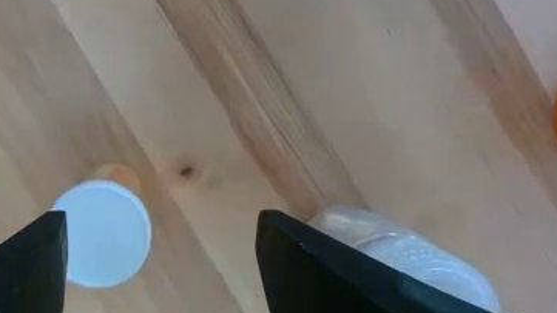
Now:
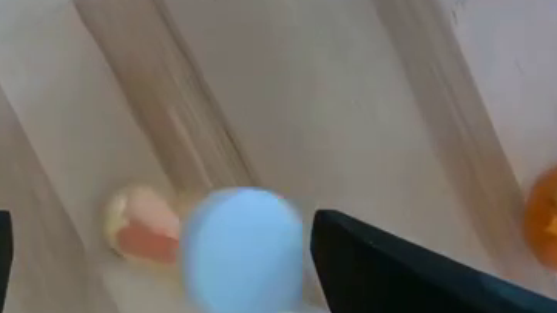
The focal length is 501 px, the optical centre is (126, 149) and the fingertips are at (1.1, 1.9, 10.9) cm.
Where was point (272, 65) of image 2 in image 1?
[309, 4]
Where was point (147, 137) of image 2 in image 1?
[205, 78]
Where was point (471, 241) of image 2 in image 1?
[503, 143]
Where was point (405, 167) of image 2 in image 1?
[435, 82]
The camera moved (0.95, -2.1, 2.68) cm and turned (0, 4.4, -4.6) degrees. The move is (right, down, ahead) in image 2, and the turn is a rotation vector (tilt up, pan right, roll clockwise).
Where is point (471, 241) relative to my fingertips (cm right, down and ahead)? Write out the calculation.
Match in image 1: (503, 143)
Lens distortion: small
Without the rotation = (503, 143) rotated by (0, -4.4, 4.6) degrees = (445, 171)
Parallax in y = 171 - 241 = -70 px
Pixels from centre = 171 - 149 = 22 px
Depth = (focal length · move down - pixels from centre · move ahead) / parallax = (501 · (-2.1) - 22 · 2.68) / (-70) = (-1052.1 - 58.96) / (-70) = -1111.06 / (-70) = 15.9 cm
Right of the camera ≈ 11.1 cm
Down from the camera ≈ 3.0 cm
From the fingertips = (right, down, depth) - fingertips = (11.1, 3.0, 15.9) - (1.1, 1.9, 10.9) = (10.0, 1.1, 5.0) cm
Is that point where the fingertips would close? no
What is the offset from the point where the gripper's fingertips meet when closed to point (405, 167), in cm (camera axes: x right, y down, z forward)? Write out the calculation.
Match in image 1: (435, 82)
Lens distortion: small
Without the rotation = (435, 82) rotated by (0, -4.4, 4.6) degrees = (388, 107)
Parallax in y = 107 - 167 = -60 px
Pixels from centre = 107 - 149 = -42 px
Depth = (focal length · move down - pixels from centre · move ahead) / parallax = (501 · (-2.1) - (-42) · 2.68) / (-60) = (-1052.1 - (-112.56)) / (-60) = -939.54 / (-60) = 15.7 cm
Right of the camera = (x - centre x) · depth / focal length = (405 - 126) · 15.7 / 501 = 8.7 cm
Down from the camera = (y - centre y) · depth / focal length = (167 - 149) · 15.7 / 501 = 0.6 cm
From the fingertips = (right, down, depth) - fingertips = (8.7, 0.6, 15.7) - (1.1, 1.9, 10.9) = (7.6, -1.3, 4.8) cm
Is that point where the fingertips would close? no
